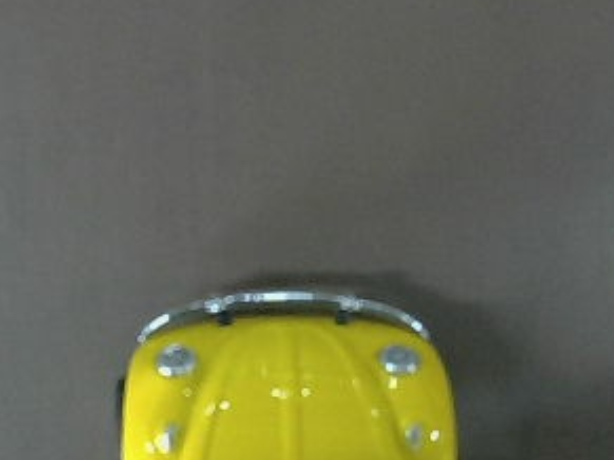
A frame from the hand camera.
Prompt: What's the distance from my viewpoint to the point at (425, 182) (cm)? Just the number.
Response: 15.9

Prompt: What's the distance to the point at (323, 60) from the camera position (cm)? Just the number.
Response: 15.6

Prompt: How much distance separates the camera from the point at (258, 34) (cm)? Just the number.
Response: 15.5

